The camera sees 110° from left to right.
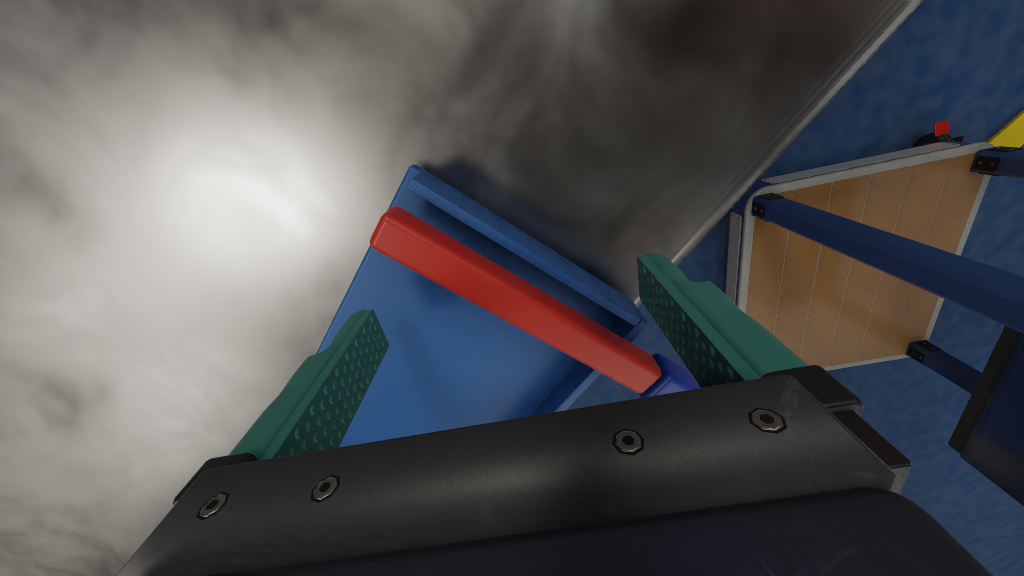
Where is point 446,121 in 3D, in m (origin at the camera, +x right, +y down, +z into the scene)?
(-0.028, -0.071, 0.152)

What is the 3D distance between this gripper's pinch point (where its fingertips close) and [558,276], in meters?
0.027

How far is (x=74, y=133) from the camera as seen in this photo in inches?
6.02

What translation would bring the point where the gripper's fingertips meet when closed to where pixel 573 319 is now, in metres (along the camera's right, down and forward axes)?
(0.029, 0.007, 0.001)

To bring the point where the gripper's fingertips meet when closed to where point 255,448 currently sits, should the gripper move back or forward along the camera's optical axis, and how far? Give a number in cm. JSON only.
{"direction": "back", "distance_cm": 6.2}

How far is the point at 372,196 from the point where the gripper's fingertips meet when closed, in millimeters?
80

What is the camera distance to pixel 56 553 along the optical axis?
29.5cm

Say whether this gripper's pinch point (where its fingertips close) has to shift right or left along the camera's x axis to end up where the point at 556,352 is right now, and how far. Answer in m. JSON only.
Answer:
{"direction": "right", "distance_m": 0.027}

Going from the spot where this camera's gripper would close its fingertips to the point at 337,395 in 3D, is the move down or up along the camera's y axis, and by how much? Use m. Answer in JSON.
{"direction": "down", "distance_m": 0.029}

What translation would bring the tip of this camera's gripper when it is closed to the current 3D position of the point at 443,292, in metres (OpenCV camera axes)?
(-0.032, -0.004, 0.027)

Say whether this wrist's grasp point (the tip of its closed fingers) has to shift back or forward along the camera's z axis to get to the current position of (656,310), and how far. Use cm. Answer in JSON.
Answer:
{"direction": "back", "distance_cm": 2.4}

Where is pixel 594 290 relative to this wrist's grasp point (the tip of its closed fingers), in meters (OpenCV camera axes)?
(0.040, -0.005, 0.010)

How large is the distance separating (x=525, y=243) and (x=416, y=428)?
0.141m

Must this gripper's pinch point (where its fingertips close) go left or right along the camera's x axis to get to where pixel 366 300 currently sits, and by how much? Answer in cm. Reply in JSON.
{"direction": "left", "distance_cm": 7.1}

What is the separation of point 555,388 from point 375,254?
12.2 centimetres

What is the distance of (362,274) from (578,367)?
0.402 ft

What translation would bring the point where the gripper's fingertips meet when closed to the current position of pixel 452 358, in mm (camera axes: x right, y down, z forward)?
(-30, 33, 46)

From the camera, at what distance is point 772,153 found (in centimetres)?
16.0

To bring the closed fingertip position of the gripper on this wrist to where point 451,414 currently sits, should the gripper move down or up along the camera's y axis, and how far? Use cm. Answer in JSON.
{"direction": "down", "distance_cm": 7.0}

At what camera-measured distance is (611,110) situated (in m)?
0.151
